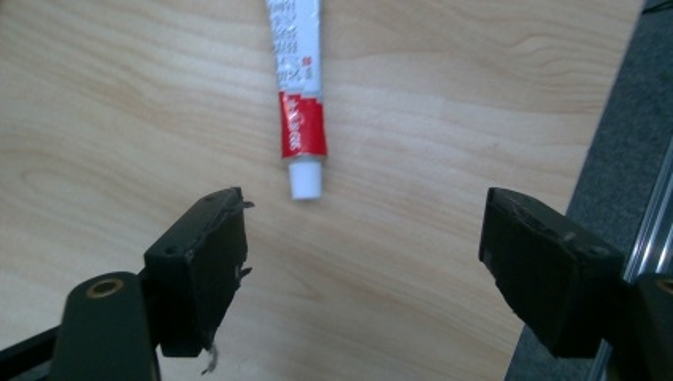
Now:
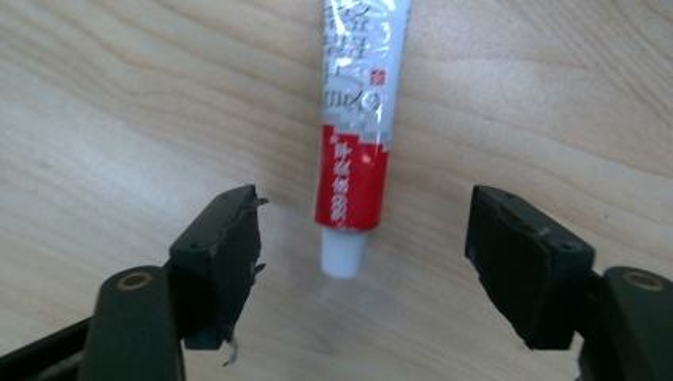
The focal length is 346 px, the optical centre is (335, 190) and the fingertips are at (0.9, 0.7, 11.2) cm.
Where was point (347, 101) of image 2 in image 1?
[291, 76]
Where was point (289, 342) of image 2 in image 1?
[280, 291]
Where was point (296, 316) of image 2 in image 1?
[282, 264]
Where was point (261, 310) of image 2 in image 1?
[253, 261]
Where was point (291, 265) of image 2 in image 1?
[273, 217]
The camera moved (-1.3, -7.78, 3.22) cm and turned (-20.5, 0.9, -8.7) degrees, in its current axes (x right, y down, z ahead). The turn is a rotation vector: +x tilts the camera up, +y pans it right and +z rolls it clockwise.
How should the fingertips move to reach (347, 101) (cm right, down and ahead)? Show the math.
Same point in image 1: (291, 76)
Lens distortion: small
Corrected for the turn = (291, 76) rotated by (20.5, -0.9, 8.7) degrees = (308, -95)
Shift in y = -95 − 101 = -196 px
Pixels from centre = -95 − 190 = -285 px
Depth = (focal length × move down − pixels from centre × move ahead) ÷ shift = (346 × (-7.78) − (-285) × 3.22) ÷ (-196) = (-2691.88 − (-917.7)) ÷ (-196) = -1774.18 ÷ (-196) = 9.1 cm
Right of the camera = (x − centre x) × depth ÷ focal length = (347 − 335) × 9.1 ÷ 346 = 0.3 cm
Down from the camera = (y − centre y) × depth ÷ focal length = (101 − 190) × 9.1 ÷ 346 = -2.3 cm
From the fingertips = (right, down, depth) − fingertips = (0.3, -2.3, 9.1) − (0.9, 0.7, 11.2) = (-0.6, -3.0, -2.1) cm
If I closed now, would that point be between the fingertips? no
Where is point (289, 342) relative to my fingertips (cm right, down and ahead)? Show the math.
Same point in image 1: (280, 291)
Lens distortion: small
Corrected for the turn = (280, 291) rotated by (20.5, -0.9, 8.7) degrees = (271, 155)
Shift in y = 155 − 342 = -187 px
Pixels from centre = 155 − 190 = -35 px
Depth = (focal length × move down − pixels from centre × move ahead) ÷ shift = (346 × (-7.78) − (-35) × 3.22) ÷ (-187) = (-2691.88 − (-112.7)) ÷ (-187) = -2579.18 ÷ (-187) = 13.8 cm
Right of the camera = (x − centre x) × depth ÷ focal length = (289 − 335) × 13.8 ÷ 346 = -1.8 cm
Down from the camera = (y − centre y) × depth ÷ focal length = (342 − 190) × 13.8 ÷ 346 = 6.1 cm
From the fingertips = (right, down, depth) − fingertips = (-1.8, 6.1, 13.8) − (0.9, 0.7, 11.2) = (-2.7, 5.4, 2.6) cm
If I closed now, would that point be between the fingertips? no
